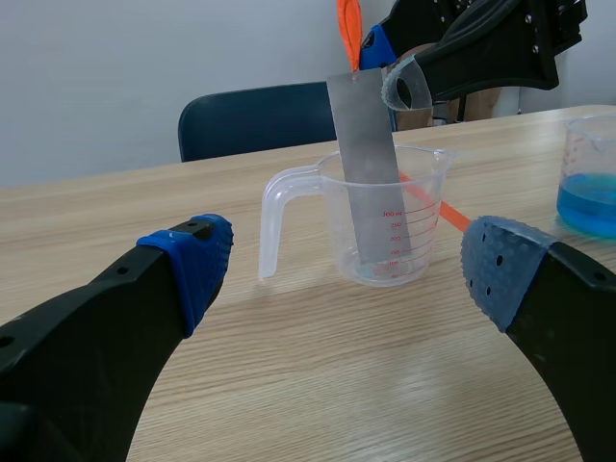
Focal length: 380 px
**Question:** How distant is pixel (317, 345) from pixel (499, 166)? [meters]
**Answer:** 0.380

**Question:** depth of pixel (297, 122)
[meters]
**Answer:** 0.762

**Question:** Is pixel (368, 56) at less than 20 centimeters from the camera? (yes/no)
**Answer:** no

